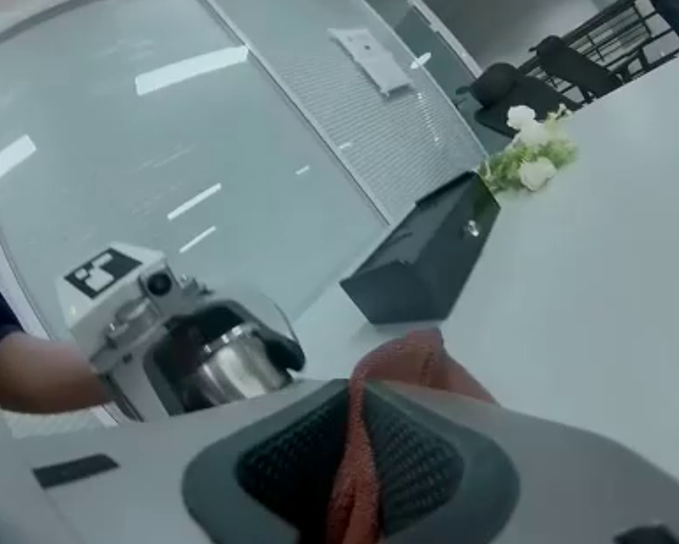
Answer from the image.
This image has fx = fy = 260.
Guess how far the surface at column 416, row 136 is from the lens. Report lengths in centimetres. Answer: 127.0cm
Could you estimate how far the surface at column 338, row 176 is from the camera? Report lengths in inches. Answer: 39.1in
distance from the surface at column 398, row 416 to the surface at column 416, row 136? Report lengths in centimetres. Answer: 146.2cm
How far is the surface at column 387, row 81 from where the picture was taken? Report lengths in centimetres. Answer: 124.2cm
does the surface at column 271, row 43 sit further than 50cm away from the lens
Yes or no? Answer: yes
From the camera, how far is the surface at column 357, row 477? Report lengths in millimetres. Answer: 98mm
